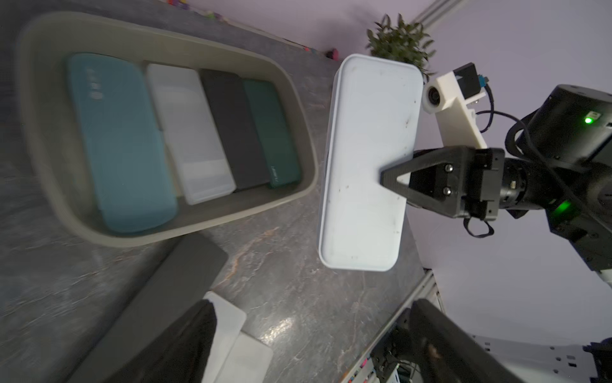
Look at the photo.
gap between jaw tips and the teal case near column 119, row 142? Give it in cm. 30.7 cm
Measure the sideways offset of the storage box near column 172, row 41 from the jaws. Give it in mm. left by 191 mm
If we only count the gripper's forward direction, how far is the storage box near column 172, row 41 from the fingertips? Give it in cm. 29.6 cm
